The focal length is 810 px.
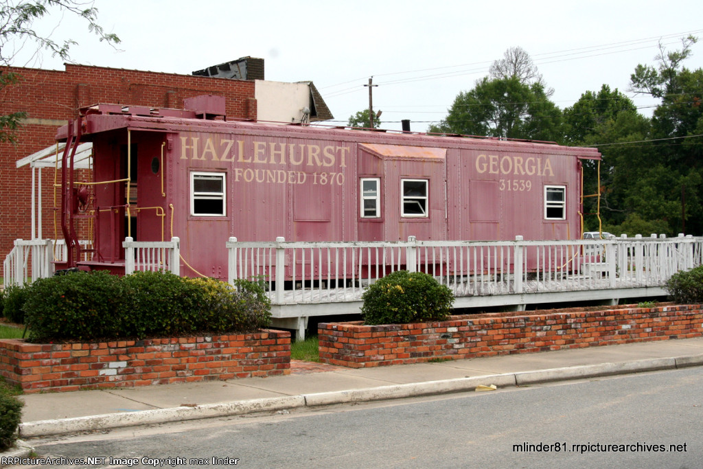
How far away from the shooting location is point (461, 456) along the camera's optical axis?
675 cm

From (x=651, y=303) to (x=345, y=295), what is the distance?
5797mm

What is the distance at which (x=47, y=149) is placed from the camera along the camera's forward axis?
17.2 metres

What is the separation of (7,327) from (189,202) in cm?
407

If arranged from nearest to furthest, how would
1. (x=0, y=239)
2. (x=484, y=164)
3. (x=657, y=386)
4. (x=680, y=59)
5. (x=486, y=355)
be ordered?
1. (x=657, y=386)
2. (x=486, y=355)
3. (x=484, y=164)
4. (x=0, y=239)
5. (x=680, y=59)

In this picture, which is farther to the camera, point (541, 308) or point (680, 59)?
point (680, 59)

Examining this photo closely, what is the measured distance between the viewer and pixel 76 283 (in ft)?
30.3

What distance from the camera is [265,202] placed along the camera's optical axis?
15438 mm

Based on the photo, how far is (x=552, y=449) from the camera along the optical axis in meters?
7.01

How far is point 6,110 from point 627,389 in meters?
23.7

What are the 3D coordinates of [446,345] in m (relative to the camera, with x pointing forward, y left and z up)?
(11.77, -1.37, -1.61)

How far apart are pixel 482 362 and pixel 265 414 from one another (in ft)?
13.5

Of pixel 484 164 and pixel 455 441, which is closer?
pixel 455 441

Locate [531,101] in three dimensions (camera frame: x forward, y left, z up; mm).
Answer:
(73125, -16122, 11899)

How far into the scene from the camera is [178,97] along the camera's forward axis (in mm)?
30719

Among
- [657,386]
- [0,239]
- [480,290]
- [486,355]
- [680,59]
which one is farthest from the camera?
[680,59]

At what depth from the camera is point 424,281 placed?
11.9 m

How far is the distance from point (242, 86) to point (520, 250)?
19.7 meters

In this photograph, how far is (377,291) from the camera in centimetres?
1170

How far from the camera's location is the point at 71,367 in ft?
29.5

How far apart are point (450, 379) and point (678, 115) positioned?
52.6 meters

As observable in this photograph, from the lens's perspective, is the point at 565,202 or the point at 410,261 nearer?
the point at 410,261

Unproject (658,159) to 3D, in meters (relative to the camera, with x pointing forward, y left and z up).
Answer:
(57.66, -21.75, 5.30)
